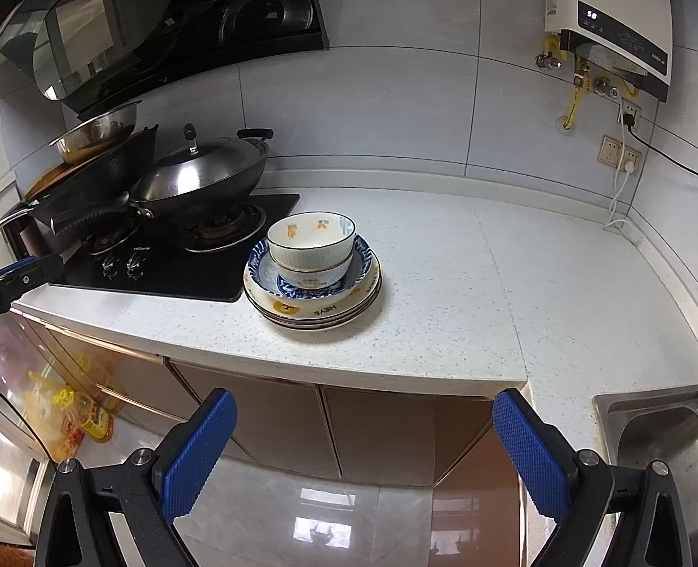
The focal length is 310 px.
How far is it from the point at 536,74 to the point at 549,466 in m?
0.791

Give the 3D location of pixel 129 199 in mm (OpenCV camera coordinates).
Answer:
(-380, -151, 417)

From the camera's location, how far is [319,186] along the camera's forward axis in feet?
2.536

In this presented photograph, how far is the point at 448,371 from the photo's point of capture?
0.350 metres

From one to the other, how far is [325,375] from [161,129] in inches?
33.80

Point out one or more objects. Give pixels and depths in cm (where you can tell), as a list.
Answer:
- cabinet doors (309, 431): 55.2 cm
- steel sink (668, 441)
- blue-patterned deep plate (359, 262): 41.4 cm

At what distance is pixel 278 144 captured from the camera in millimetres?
727

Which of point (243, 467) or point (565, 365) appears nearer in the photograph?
point (565, 365)

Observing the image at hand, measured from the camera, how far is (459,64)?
20.79 inches

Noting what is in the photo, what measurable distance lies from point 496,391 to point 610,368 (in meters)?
0.205

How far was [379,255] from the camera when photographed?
0.533 m

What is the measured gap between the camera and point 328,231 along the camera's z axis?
0.426 metres

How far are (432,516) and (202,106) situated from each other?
1422 mm

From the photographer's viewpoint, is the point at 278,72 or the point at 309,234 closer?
the point at 309,234

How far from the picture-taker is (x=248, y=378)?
433mm

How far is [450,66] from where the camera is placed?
536 mm

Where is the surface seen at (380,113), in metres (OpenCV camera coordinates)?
(0.070, -0.402, 0.643)

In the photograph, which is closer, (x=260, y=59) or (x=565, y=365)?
(x=565, y=365)
